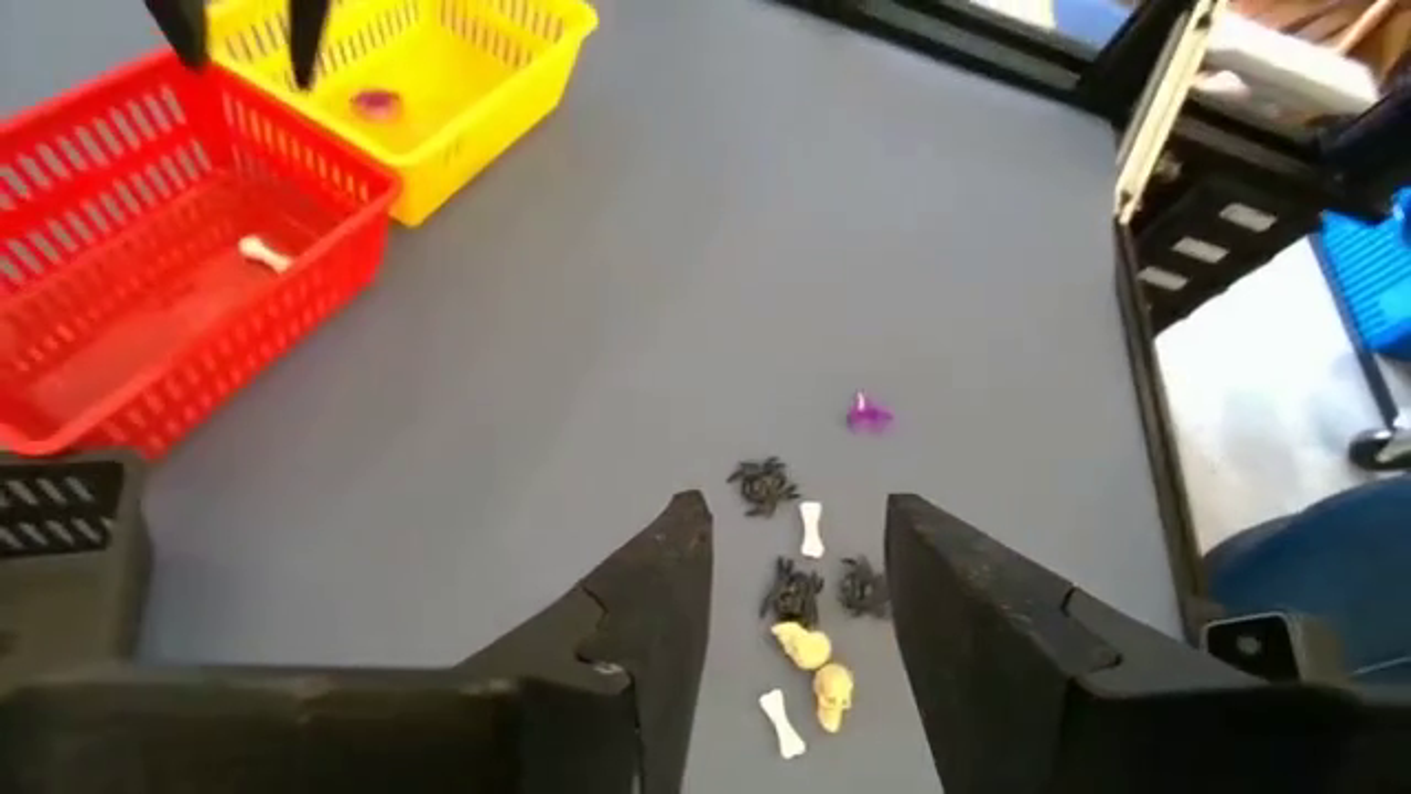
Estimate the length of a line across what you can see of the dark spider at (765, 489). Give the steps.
True span: about 2.4 cm
Edge pixels: (749, 461), (776, 506)
Span in pixels = sqrt((776 - 749)^2 + (506 - 461)^2) = 52 px
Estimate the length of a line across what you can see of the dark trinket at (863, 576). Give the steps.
True span: about 2.5 cm
Edge pixels: (863, 556), (863, 614)
Span in pixels = 614 - 556 = 58 px
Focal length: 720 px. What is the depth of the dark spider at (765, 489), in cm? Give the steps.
Distance from the camera = focal length * true span / span in pixels = 720 * 2.4 / 52 = 33.2 cm
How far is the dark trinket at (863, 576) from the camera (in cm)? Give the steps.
Distance from the camera = focal length * true span / span in pixels = 720 * 2.5 / 58 = 31.0 cm
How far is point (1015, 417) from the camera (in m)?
0.39
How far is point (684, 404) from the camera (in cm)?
33.7
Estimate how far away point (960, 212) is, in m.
0.46
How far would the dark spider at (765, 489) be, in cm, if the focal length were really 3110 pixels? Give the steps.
Distance from the camera = focal length * true span / span in pixels = 3110 * 2.4 / 52 = 143.5 cm
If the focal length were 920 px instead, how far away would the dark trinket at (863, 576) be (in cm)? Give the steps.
Distance from the camera = focal length * true span / span in pixels = 920 * 2.5 / 58 = 39.7 cm
